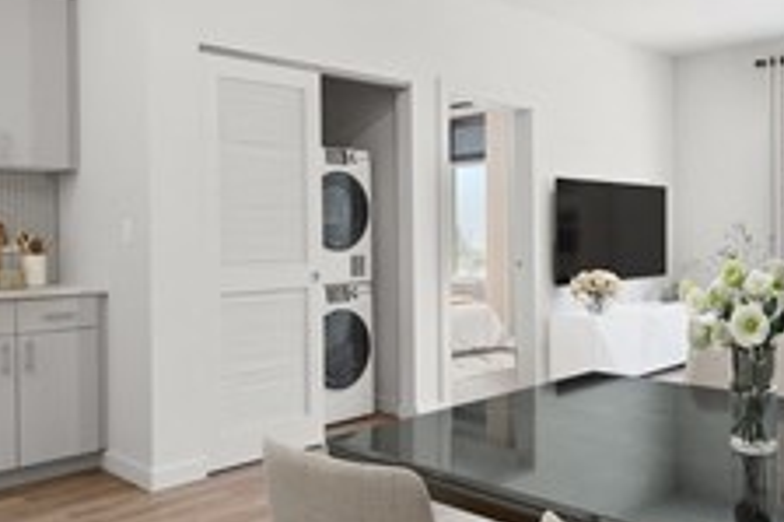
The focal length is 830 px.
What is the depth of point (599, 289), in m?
5.80
